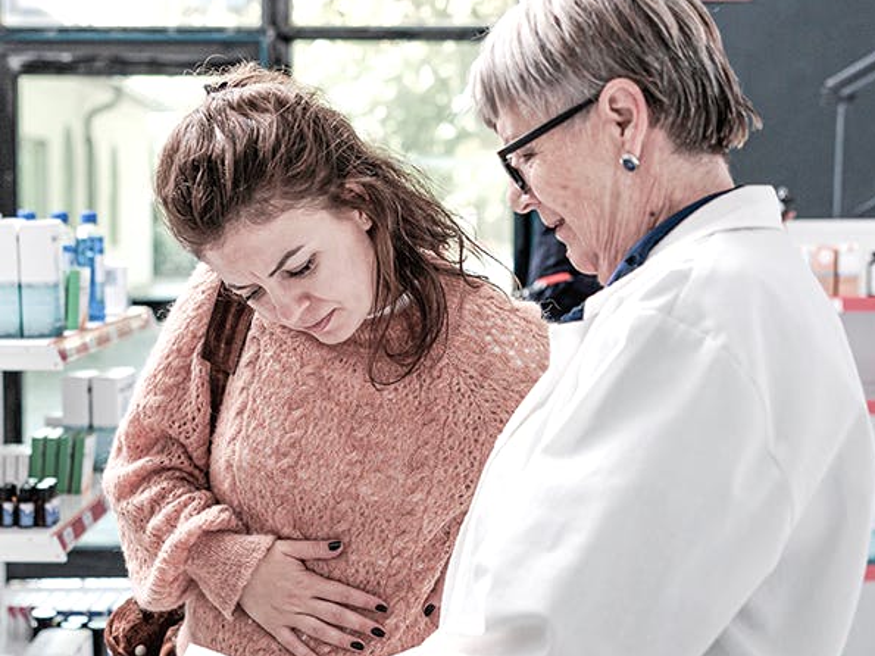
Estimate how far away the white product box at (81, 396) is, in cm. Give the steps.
Endpoints: (80, 370), (74, 429)
Physical size ≈ 15.4 cm
Apparent size = √((80 − 74)² + (429 − 370)²) = 59 px
Focal length ≈ 1490 px
Distance = focal length × physical size / apparent size = 1490 × 15.4 / 59 = 388.9 cm
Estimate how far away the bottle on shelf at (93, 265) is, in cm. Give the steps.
Endpoints: (89, 210), (92, 323)
Physical size ≈ 28.6 cm
Apparent size = √((92 − 89)² + (323 − 210)²) = 113 px
Distance = focal length × physical size / apparent size = 1490 × 28.6 / 113 = 377.1 cm
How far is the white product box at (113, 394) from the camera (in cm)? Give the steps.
Endpoints: (113, 367), (113, 429)
Physical size ≈ 16.4 cm
Apparent size = 429 − 367 = 62 px
Distance = focal length × physical size / apparent size = 1490 × 16.4 / 62 = 394.1 cm
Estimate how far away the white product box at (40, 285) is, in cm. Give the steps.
Endpoints: (40, 219), (43, 338)
Physical size ≈ 26.0 cm
Apparent size = √((43 − 40)² + (338 − 219)²) = 119 px
Distance = focal length × physical size / apparent size = 1490 × 26.0 / 119 = 325.5 cm
